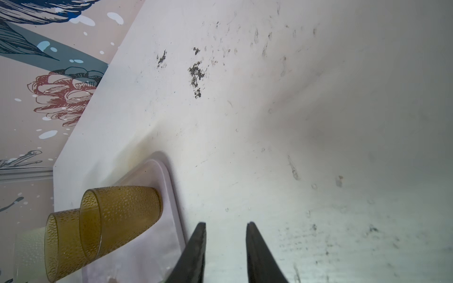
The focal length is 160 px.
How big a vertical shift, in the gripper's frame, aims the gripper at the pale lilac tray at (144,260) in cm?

19.3cm down

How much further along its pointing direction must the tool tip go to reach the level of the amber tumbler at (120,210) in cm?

~6.8cm

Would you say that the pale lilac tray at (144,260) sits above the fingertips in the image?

no

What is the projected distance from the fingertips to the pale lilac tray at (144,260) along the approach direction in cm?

~8.6cm

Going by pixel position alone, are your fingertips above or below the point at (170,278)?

above

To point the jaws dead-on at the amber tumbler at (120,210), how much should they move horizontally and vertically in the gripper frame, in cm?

11.9cm left; 6.4cm down

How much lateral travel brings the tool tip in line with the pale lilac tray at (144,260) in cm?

13.0cm left

